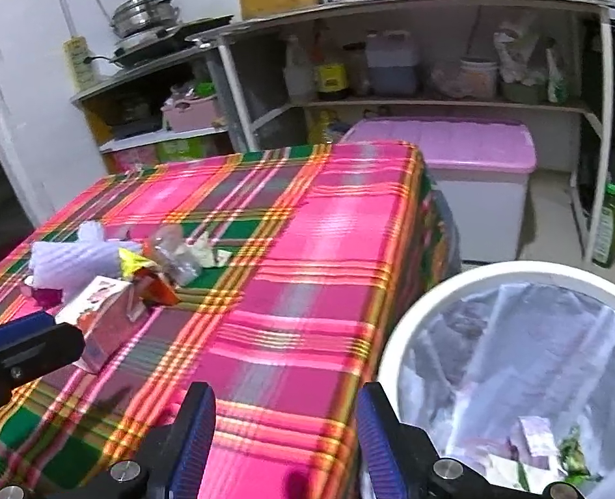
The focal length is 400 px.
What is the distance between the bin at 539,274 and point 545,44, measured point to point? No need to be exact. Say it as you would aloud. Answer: One hundred three centimetres
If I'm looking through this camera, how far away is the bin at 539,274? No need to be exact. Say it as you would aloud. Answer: Thirty centimetres
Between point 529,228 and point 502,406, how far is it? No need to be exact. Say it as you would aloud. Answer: One hundred centimetres
